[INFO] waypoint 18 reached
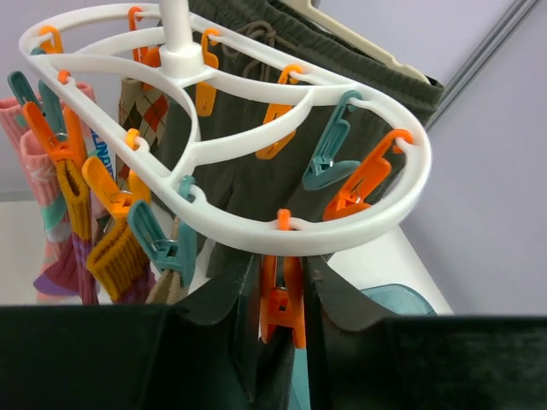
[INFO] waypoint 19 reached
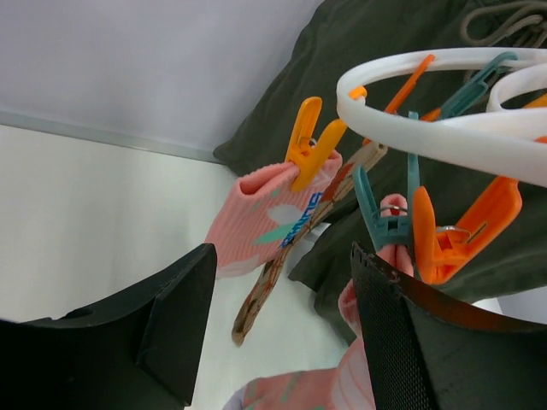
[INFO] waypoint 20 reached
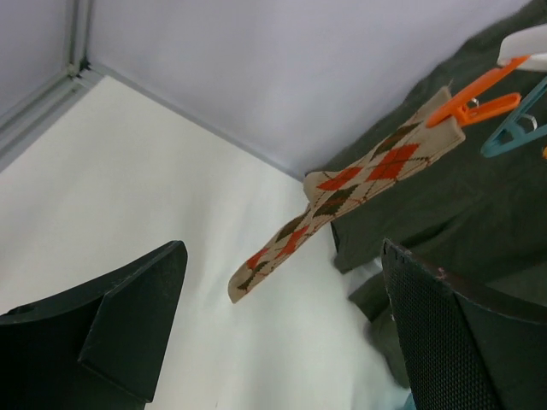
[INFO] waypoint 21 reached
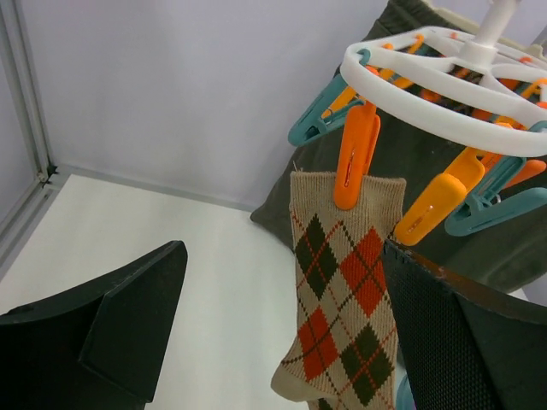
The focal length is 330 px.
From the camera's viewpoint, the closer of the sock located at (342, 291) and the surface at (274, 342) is the sock located at (342, 291).
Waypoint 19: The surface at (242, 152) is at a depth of 55.9 centimetres.
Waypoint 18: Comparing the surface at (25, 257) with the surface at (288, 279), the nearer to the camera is the surface at (288, 279).
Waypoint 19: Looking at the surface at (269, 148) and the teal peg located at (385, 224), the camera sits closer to the teal peg located at (385, 224).
